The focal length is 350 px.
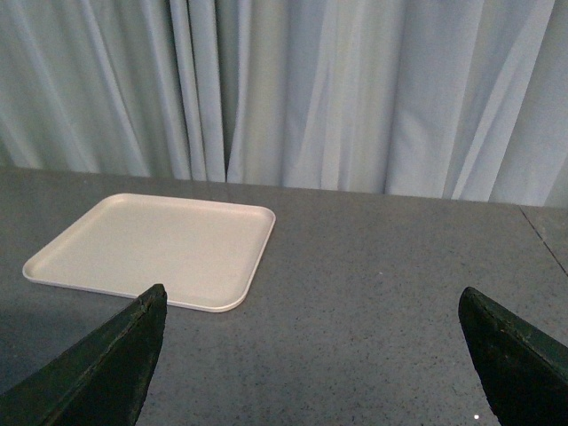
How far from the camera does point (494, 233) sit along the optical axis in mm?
544

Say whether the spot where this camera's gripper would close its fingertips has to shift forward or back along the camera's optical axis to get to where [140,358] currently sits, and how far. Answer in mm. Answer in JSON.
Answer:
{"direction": "back", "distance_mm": 17}

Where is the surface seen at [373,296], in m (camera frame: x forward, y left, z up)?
(0.433, -0.109, -0.098)

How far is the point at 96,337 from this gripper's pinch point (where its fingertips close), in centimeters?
5.4

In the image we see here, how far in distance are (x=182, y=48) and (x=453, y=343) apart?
552mm

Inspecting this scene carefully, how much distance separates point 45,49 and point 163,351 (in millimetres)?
574

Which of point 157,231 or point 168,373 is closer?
point 168,373

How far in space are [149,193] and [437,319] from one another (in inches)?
20.95

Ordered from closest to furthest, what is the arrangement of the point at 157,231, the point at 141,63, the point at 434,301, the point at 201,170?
1. the point at 434,301
2. the point at 157,231
3. the point at 141,63
4. the point at 201,170

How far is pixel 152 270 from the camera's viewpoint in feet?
1.570

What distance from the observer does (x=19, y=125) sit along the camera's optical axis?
0.721 m

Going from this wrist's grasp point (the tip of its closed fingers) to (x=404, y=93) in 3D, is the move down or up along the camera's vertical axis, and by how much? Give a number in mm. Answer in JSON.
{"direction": "up", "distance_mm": 213}

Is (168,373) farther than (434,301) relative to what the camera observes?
No

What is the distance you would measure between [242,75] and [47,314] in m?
0.430

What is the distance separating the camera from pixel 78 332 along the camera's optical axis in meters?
0.391

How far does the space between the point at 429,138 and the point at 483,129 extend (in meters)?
0.076

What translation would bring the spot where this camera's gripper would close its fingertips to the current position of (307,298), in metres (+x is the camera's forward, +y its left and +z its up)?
(0.330, -0.020, -0.077)

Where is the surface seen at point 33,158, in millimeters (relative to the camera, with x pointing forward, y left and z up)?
(766, 550, 129)

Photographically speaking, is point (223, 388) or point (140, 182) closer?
point (223, 388)

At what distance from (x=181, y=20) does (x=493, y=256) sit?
571mm

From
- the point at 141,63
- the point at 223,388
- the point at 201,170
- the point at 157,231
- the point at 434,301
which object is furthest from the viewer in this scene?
the point at 201,170

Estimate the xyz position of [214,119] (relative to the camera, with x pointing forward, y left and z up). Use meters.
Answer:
(0.617, 0.122, 0.171)

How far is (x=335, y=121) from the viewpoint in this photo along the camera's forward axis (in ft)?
1.903

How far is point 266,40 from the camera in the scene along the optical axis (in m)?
0.542

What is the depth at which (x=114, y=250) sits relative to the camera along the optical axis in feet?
1.692

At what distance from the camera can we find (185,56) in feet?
1.824

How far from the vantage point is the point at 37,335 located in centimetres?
38.9
